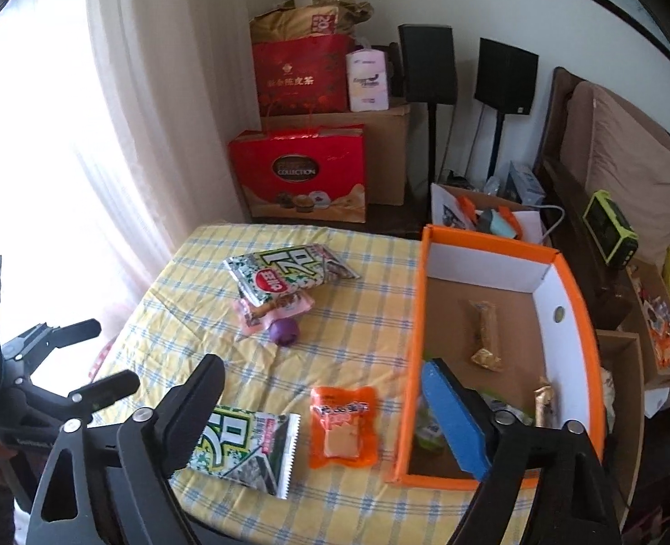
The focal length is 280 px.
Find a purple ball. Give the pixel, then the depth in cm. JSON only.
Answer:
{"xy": [284, 332], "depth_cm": 27.0}

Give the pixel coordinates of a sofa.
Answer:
[626,170]

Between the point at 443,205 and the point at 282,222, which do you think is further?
the point at 282,222

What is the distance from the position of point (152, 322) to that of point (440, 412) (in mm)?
369

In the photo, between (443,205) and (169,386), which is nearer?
(169,386)

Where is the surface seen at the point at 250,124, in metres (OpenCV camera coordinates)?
(-0.216, -0.385, 0.632)

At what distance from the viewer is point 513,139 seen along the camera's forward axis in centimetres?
79.7

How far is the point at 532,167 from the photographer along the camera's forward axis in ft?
2.701

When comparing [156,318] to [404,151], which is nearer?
[156,318]

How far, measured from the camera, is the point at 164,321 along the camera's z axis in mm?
317

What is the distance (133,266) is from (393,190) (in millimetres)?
648

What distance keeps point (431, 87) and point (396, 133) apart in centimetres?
18.5

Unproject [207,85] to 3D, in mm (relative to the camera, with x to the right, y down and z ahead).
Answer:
(-237, -357, 404)

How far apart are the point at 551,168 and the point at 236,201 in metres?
0.930

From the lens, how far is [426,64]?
0.530 meters

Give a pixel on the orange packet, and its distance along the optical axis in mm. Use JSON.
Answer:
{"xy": [342, 427], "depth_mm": 212}

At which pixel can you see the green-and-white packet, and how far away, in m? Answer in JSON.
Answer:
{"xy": [245, 448], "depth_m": 0.197}

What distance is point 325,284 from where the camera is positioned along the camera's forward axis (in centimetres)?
34.2

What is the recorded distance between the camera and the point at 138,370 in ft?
0.879

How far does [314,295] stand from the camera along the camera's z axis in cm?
33.2

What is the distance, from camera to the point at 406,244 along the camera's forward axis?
0.376 meters
